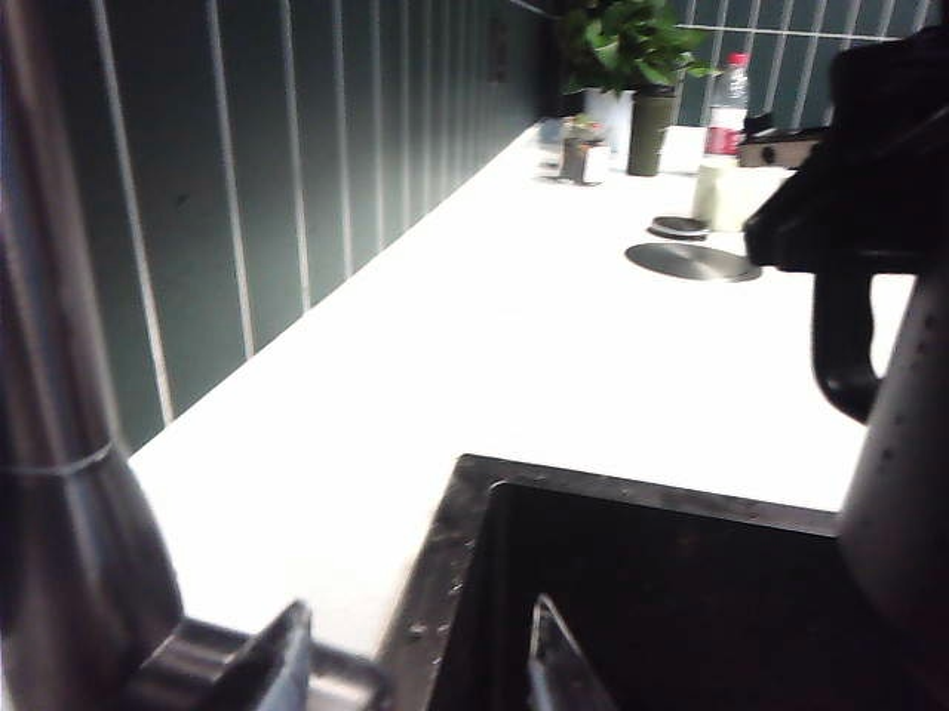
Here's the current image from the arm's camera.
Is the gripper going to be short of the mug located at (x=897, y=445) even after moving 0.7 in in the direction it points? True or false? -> true
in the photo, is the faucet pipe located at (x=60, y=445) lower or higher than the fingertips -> higher
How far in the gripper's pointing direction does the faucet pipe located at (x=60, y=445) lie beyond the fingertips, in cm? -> around 4.7 cm
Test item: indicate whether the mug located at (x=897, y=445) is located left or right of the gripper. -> right
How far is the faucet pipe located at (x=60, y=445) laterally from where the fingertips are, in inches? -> left: 3.1 in
